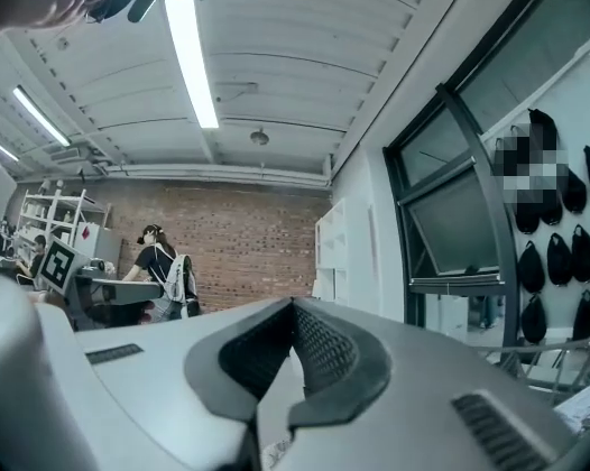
[request] Find the distance between the point at (144,160) and the camera.
[A] 2.32 meters
[B] 3.96 meters
[C] 0.79 meters
[D] 1.36 meters
[reply] [A]
[request] At what distance from the camera does the point at (389,267) appear?
[A] 1.44 meters
[B] 2.52 meters
[reply] [A]
[request] In this image, which is closer: the point at (248,169) or the point at (274,88)?
[A] the point at (274,88)
[B] the point at (248,169)
[reply] [A]
[request] please estimate depth for the point at (338,186)
[A] 20.25 meters
[B] 5.04 meters
[C] 10.10 meters
[D] 2.52 meters
[reply] [D]
[request] Depth reading at the point at (331,113)?
[A] 0.89 meters
[B] 0.49 meters
[C] 1.62 meters
[D] 0.27 meters
[reply] [C]
[request] Report the point-to-point distance between the point at (389,267) and the point at (448,184).
[A] 0.87 meters
[B] 0.43 meters
[C] 1.74 meters
[reply] [A]
